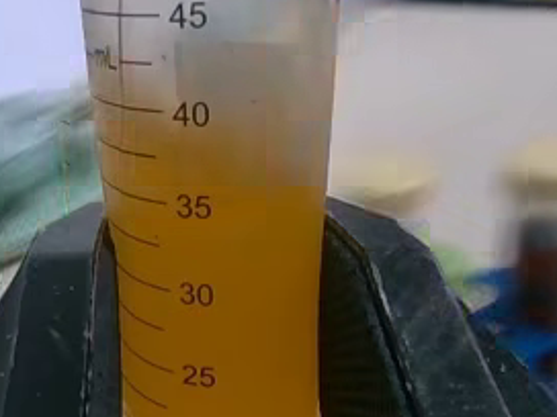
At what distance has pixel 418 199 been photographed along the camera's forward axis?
0.306 metres

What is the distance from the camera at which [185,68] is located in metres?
0.074

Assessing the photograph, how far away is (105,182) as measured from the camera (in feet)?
0.281

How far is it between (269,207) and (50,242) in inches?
0.93

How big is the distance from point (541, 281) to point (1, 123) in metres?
0.391

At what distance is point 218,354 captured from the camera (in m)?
0.085

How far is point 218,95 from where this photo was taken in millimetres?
75

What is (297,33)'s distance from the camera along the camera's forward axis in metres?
0.076

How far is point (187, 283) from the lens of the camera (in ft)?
0.269

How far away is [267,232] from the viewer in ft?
0.265

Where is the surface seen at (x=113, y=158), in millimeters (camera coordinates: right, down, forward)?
(-17, -5, 82)

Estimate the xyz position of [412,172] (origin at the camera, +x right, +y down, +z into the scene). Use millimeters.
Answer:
(48, -14, 310)

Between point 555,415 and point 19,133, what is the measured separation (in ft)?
1.681

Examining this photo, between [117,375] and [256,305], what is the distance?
16 millimetres

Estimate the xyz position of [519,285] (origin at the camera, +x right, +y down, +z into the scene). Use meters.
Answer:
(0.091, 0.029, 0.333)

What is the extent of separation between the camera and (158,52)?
0.243ft
